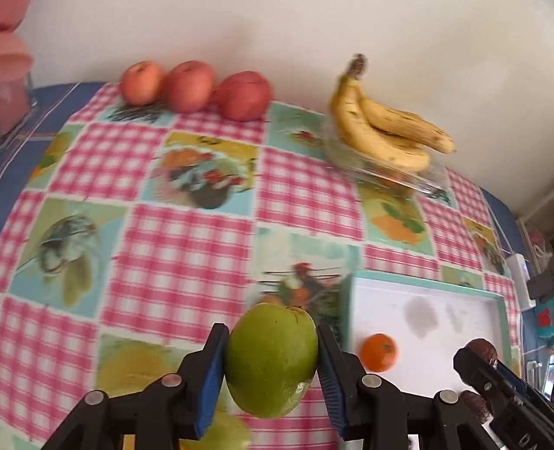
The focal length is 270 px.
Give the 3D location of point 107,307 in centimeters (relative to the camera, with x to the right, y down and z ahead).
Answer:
(-14.3, 6.6, 18.3)

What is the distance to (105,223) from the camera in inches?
8.67

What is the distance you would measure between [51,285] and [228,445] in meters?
0.205

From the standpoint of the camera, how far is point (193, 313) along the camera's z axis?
20.3 cm

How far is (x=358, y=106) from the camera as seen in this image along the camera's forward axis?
0.289 meters

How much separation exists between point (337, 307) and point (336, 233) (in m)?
0.081

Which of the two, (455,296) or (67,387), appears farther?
(455,296)

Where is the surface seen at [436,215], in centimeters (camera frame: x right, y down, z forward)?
(25.2, -2.3, 36.8)

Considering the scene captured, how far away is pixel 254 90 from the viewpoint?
317 millimetres

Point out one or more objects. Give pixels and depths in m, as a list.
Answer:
- green pear-like fruit (271, 362): 0.082 m
- white tray (457, 297): 0.284 m

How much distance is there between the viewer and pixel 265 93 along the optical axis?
32.7 cm

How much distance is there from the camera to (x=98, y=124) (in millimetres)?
285

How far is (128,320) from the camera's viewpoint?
0.601 ft

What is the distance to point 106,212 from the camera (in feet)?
0.742

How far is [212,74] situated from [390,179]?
271 millimetres

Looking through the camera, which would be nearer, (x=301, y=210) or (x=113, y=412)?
(x=113, y=412)

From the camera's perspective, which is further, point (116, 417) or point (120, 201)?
point (120, 201)

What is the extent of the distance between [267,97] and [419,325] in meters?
0.341
